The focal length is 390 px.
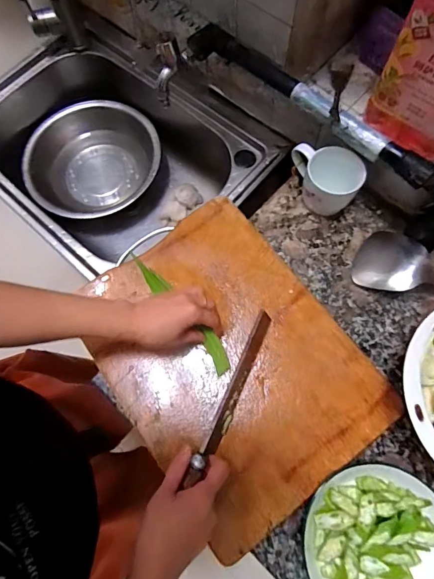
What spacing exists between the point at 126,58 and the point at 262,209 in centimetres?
41.4

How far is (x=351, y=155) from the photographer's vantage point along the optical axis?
0.539 m

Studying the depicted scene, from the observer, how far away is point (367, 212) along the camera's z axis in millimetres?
605

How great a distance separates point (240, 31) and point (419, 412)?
1.771 feet

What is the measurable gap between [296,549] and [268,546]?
3.4 centimetres

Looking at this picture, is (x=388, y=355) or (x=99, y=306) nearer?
(x=99, y=306)

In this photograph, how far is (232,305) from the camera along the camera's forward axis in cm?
55.8

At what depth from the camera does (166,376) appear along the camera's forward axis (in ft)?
1.753

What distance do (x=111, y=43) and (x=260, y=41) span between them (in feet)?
1.115

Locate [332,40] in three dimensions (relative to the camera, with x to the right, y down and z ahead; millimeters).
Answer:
(152, -329, 502)

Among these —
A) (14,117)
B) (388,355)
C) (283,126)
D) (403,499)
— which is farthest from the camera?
(14,117)

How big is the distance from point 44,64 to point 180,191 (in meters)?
0.357

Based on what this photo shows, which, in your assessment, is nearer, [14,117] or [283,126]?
[283,126]

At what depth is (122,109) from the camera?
804 mm

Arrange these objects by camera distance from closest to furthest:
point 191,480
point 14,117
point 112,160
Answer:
point 191,480 < point 14,117 < point 112,160

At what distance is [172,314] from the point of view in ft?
1.522

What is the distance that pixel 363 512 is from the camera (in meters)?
0.470

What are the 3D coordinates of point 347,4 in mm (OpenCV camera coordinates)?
(158, -344, 455)

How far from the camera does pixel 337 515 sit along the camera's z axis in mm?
471

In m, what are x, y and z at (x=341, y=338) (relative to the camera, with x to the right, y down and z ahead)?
(0.167, 0.065, 0.537)

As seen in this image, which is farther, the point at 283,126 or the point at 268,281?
the point at 283,126

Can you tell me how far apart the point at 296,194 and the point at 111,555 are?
555 millimetres

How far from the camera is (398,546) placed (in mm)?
462
